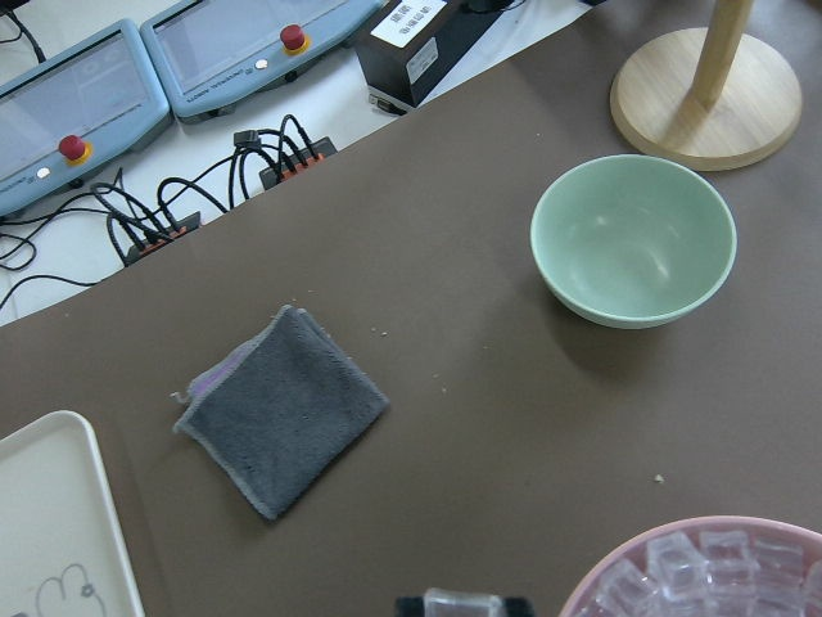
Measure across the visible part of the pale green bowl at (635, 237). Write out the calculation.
Real size ≈ 13.1 cm
Edge pixels: (547, 282), (719, 196)
Size in pixels = √((719 − 547)² + (282 − 196)²) = 192 px
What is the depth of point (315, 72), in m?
0.757
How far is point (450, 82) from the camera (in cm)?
71.0
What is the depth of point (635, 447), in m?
0.404
